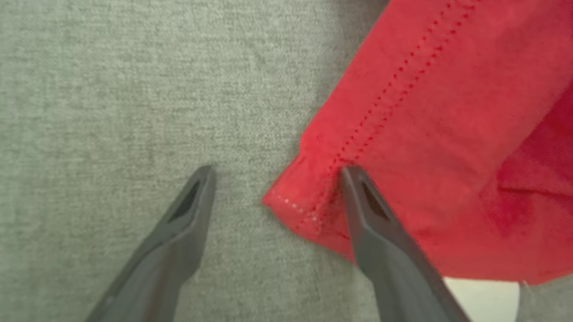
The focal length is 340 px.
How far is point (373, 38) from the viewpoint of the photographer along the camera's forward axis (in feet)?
0.31

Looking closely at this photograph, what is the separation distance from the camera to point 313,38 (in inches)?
4.54

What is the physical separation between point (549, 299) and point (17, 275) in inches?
6.37

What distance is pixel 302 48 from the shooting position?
113mm

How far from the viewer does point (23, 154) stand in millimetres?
83

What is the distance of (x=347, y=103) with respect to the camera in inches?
3.91

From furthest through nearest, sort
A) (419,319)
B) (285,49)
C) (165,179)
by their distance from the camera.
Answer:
(285,49) → (165,179) → (419,319)

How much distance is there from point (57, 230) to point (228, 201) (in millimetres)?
43

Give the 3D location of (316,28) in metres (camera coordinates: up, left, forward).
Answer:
(0.046, -0.010, 0.117)

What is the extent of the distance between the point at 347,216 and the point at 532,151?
0.07 m

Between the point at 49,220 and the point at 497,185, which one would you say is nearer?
the point at 49,220

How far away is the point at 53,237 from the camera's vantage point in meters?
0.08

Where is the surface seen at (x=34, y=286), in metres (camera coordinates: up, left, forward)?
(-0.030, 0.061, 0.077)

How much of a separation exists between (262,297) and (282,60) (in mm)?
72

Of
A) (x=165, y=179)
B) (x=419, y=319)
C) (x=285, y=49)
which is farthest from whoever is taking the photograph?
(x=285, y=49)

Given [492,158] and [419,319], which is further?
[492,158]

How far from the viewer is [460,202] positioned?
103 millimetres

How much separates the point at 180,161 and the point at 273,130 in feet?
0.09

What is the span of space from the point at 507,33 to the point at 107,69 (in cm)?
10.7

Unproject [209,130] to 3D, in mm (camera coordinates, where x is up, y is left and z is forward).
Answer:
(9, 22, 98)

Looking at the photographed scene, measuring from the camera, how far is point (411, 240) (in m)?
0.08

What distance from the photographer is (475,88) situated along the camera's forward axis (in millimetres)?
92
